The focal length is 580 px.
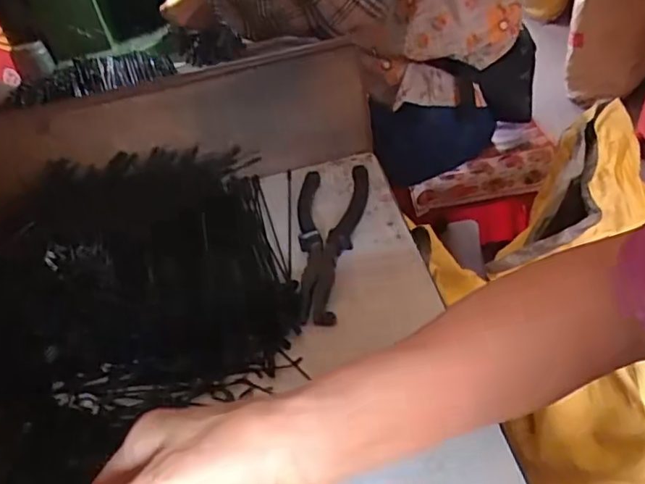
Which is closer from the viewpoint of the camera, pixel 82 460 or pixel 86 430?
pixel 82 460

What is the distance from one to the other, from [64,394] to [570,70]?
2.068 meters

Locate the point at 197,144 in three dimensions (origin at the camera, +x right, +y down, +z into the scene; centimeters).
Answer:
(-12.1, -9.4, 56.1)

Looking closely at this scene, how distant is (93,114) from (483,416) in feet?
1.399

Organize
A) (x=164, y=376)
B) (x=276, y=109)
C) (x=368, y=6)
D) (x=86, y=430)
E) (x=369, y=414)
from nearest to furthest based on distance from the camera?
(x=369, y=414), (x=86, y=430), (x=164, y=376), (x=276, y=109), (x=368, y=6)

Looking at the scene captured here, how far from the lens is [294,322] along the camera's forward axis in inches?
16.68

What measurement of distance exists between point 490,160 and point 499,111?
89 mm

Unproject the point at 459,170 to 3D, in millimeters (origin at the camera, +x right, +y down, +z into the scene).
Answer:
(242, -126, 1021)

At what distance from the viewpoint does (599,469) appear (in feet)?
2.381

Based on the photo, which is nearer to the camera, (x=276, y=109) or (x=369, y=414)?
(x=369, y=414)

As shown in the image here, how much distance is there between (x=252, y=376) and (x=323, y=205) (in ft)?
0.662

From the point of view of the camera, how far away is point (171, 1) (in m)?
0.875

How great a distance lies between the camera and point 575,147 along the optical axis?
0.790 meters

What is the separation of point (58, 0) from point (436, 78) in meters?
0.585

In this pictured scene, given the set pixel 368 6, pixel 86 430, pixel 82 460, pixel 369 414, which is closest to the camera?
pixel 369 414

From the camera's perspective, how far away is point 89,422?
1.229 feet

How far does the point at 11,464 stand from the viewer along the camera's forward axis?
33.8cm

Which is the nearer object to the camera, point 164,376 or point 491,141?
point 164,376

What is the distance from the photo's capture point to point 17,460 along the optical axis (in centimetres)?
34.1

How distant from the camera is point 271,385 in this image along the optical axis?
15.04 inches

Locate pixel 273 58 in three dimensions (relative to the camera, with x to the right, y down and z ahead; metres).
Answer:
(-0.046, -0.171, 0.541)

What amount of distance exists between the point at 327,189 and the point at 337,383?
1.059 feet

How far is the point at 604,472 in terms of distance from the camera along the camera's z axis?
0.729 m
